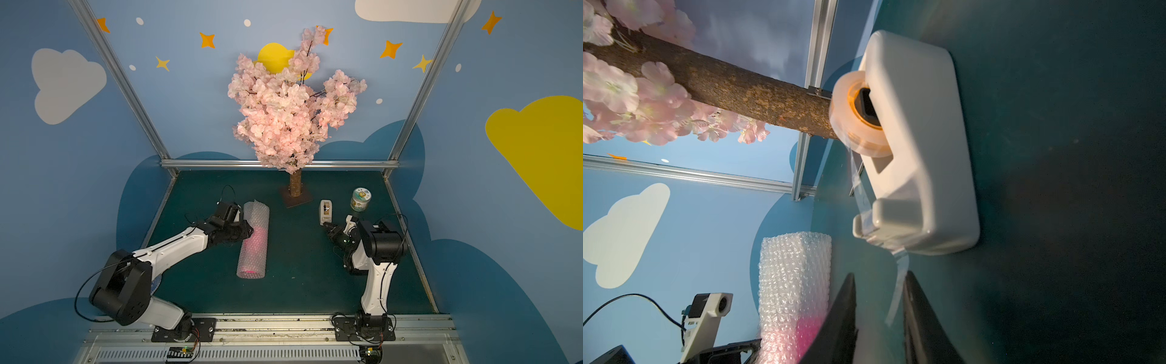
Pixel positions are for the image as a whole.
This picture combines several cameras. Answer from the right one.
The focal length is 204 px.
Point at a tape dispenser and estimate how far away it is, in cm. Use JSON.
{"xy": [924, 141], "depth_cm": 9.1}
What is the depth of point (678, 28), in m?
0.249
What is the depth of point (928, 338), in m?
0.064
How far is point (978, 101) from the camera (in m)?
0.102
